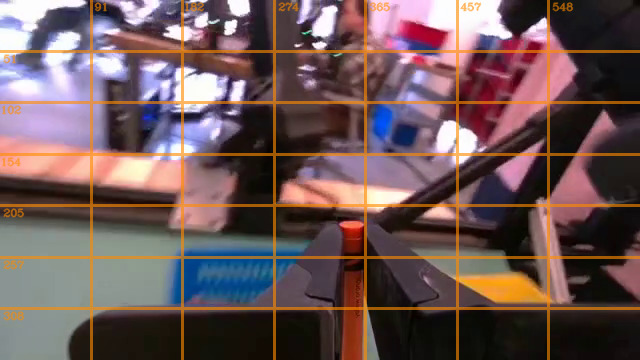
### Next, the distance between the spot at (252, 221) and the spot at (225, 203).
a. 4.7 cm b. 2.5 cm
a

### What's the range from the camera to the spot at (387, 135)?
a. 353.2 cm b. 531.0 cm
a

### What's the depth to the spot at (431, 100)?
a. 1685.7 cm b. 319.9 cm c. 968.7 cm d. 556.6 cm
b

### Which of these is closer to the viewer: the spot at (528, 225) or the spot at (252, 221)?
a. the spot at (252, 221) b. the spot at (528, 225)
a

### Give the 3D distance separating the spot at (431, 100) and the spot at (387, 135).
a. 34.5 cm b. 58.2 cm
b

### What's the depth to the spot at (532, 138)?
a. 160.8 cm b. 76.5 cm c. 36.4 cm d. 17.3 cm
c

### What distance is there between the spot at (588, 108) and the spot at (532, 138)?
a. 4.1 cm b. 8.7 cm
b

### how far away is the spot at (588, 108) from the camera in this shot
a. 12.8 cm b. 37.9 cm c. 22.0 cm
b

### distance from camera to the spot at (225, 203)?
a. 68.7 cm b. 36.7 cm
b

